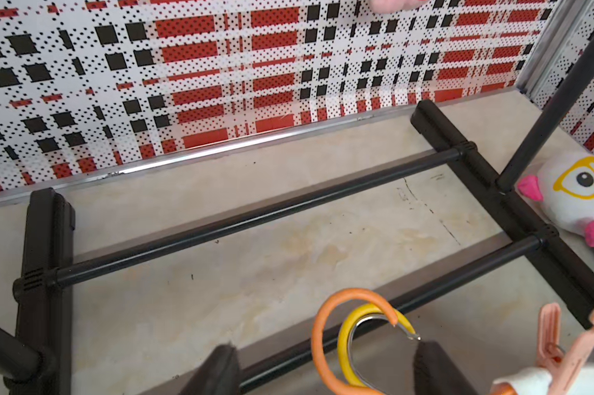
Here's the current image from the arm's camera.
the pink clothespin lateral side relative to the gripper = right
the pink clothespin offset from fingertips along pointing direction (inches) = 3
